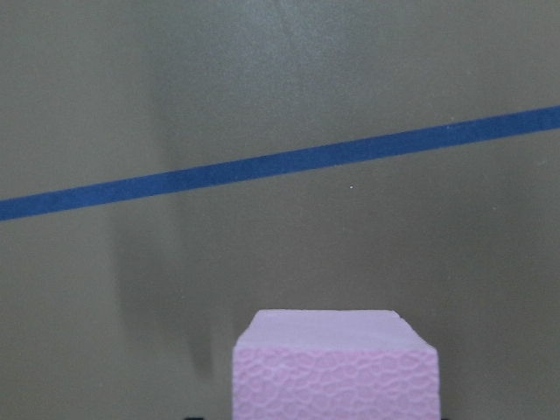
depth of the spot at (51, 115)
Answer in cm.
19.7 centimeters
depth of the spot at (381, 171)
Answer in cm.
18.5 centimeters
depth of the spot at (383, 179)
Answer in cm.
18.4 centimeters
